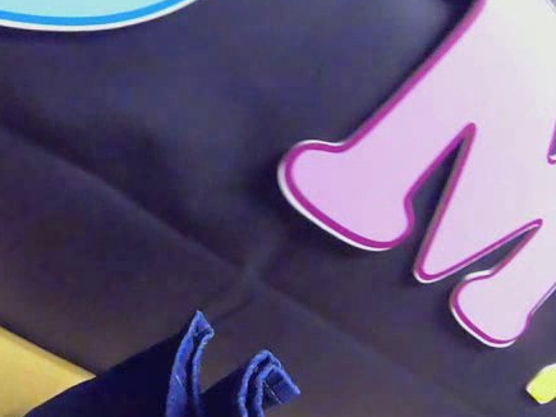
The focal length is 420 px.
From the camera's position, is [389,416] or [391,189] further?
[389,416]

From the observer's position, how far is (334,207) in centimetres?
29.8

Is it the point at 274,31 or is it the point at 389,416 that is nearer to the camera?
the point at 274,31

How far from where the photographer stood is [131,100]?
0.248 m

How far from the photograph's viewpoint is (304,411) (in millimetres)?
424

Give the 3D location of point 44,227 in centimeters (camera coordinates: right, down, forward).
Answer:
(-18.1, 1.1, 28.2)

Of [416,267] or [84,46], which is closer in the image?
[84,46]

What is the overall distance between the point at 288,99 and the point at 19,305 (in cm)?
31.2

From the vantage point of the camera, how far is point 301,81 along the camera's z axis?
0.862 ft

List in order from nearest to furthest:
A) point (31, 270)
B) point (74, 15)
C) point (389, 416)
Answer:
point (74, 15), point (31, 270), point (389, 416)

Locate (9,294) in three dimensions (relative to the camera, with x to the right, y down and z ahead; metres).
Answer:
(-0.247, 0.083, 0.311)

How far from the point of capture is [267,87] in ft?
0.858

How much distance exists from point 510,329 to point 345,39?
0.367 metres

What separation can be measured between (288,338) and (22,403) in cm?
27.4

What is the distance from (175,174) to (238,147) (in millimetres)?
48

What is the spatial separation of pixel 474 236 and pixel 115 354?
362 mm

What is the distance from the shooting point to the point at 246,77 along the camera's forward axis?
0.841ft

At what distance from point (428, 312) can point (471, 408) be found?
24.0 centimetres

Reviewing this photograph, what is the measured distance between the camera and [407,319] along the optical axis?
365 millimetres

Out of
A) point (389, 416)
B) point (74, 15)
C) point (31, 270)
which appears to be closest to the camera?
point (74, 15)

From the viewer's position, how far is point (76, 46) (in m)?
0.223

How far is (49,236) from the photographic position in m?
0.286

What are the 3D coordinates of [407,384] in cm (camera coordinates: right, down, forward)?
(15.7, 22.3, 41.7)
